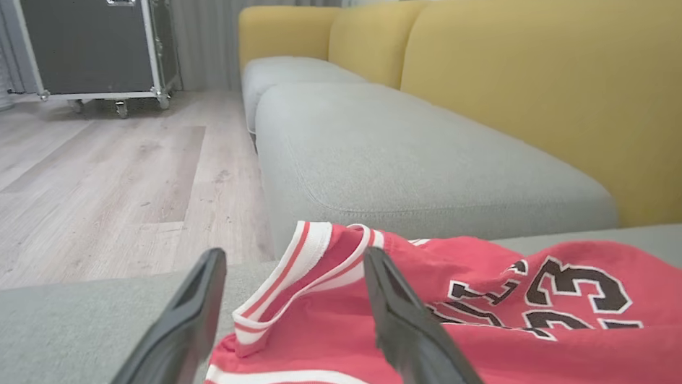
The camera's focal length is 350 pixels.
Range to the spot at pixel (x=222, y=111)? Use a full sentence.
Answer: The spot at pixel (x=222, y=111) sits 241.8 cm from the camera.
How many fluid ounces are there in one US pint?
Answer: 16 fluid ounces
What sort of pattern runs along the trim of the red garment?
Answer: Red and white stripes
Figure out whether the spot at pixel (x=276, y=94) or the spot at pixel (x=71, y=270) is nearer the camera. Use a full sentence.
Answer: Weighing the spot at pixel (x=71, y=270) against the spot at pixel (x=276, y=94) for camera distance, the nearer is the spot at pixel (x=71, y=270).
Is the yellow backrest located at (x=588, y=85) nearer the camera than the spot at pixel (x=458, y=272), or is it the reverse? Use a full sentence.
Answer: Checking the yellow backrest located at (x=588, y=85) against the spot at pixel (x=458, y=272), the one with less depth is the spot at pixel (x=458, y=272).
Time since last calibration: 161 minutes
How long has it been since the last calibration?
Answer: 161 minutes
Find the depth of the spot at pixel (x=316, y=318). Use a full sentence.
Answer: The estimated depth of the spot at pixel (x=316, y=318) from the camera is 21.9 cm.
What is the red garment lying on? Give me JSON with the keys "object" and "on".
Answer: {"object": "red garment", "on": "grey sofa seat"}
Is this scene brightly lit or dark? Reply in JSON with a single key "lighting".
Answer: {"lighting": "bright"}
